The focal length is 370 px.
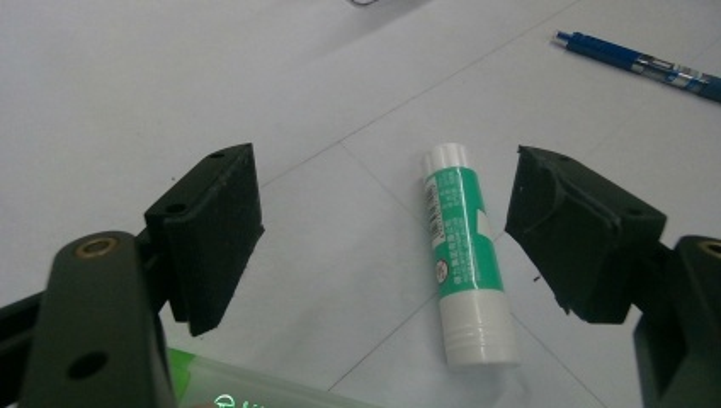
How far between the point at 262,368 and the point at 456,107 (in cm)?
17.2

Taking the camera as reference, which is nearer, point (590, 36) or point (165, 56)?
point (165, 56)

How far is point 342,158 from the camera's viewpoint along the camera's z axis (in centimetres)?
19.5

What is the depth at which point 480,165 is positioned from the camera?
198 millimetres

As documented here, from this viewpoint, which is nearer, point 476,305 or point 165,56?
point 476,305

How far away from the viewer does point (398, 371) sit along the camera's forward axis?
14.3 cm

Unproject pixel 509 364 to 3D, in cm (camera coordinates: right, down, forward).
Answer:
(5.2, 5.6, 12.7)

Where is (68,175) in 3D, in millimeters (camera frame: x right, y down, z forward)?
(-143, -14, 179)

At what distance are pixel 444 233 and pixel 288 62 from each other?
0.501ft

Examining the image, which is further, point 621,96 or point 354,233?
point 621,96

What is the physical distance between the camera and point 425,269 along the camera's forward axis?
0.165m

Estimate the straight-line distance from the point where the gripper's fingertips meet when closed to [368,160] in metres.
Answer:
0.089

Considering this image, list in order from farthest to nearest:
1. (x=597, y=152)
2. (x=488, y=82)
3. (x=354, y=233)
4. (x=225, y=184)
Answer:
(x=488, y=82) > (x=597, y=152) > (x=354, y=233) > (x=225, y=184)

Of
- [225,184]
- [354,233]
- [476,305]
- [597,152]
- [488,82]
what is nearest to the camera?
[225,184]

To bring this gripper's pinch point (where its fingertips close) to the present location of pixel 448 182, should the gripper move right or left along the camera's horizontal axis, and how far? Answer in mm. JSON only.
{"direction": "right", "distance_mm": 34}

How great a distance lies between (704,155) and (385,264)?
7.98 inches

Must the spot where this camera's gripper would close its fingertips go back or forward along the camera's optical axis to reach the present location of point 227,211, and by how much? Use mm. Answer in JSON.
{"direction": "back", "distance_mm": 21}

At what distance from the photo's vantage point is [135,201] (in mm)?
174

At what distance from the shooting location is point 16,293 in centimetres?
14.9

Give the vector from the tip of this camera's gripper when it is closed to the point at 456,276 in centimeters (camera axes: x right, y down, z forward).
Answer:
(3.2, 3.2, 3.3)

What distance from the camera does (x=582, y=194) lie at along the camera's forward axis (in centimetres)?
8.2

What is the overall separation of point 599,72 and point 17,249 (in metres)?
0.339

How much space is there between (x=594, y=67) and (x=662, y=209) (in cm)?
11.3

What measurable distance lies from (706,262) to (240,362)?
141 mm

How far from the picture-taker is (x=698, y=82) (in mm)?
234

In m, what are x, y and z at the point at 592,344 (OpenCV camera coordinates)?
(0.097, 0.058, 0.152)

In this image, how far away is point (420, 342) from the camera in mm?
149
